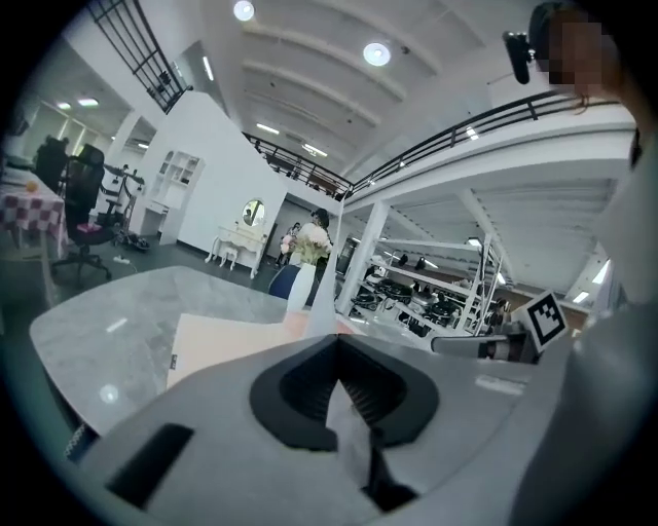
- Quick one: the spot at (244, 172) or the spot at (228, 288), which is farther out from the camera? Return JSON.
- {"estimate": "spot at (244, 172)"}
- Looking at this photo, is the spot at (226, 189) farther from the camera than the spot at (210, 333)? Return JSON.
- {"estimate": true}
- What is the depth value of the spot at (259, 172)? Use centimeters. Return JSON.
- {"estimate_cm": 300}
